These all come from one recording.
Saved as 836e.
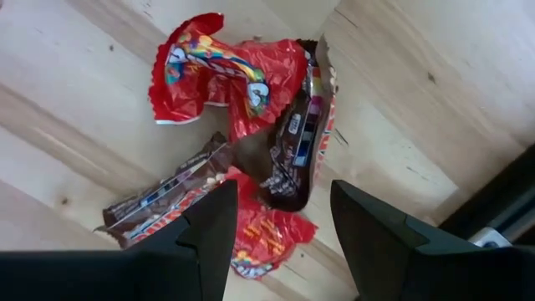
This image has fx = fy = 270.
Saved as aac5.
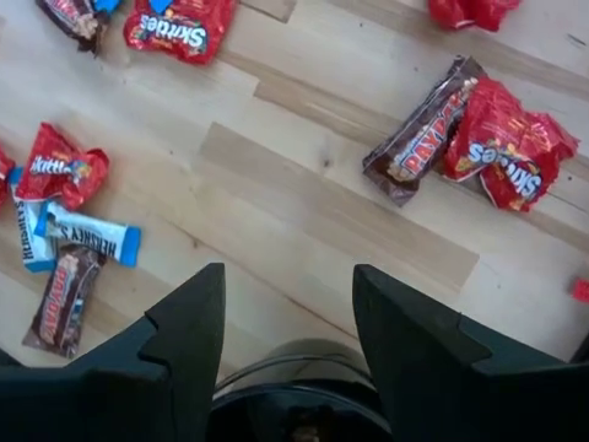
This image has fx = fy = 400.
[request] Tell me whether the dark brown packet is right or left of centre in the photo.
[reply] Right.
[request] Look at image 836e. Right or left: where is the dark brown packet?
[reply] Left.
